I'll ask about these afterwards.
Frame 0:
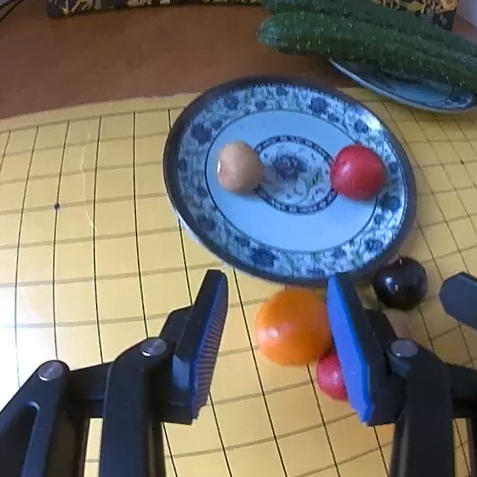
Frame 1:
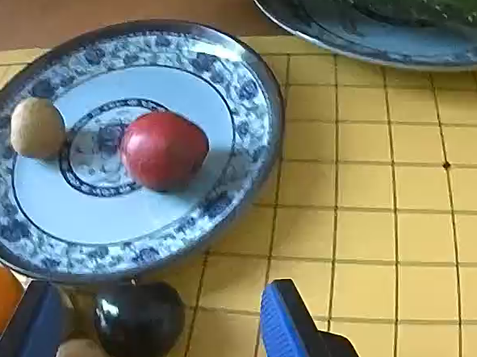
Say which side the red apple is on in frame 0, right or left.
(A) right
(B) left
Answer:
(A)
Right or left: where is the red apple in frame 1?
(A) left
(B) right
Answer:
(A)
